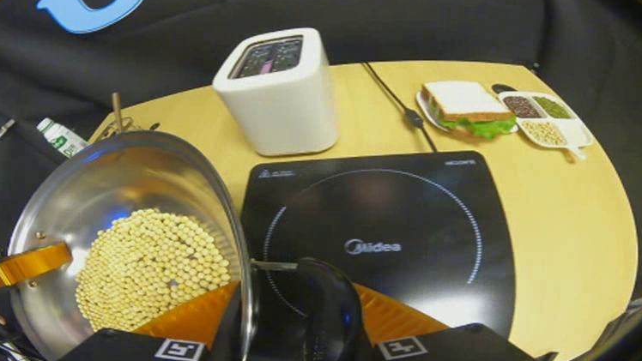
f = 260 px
From the lens, the spot at pixel (401, 77) is about 46 cm away.
The distance from the camera to the spot at pixel (371, 306) comes out to 11 cm.
Of the spot at pixel (445, 91) and the spot at pixel (148, 90), the more distant from the viewpoint is the spot at pixel (148, 90).
Of the spot at pixel (269, 105) and the spot at pixel (341, 354), the one sitting further away is the spot at pixel (269, 105).
The spot at pixel (176, 191) appears at a camera distance of 19 cm.
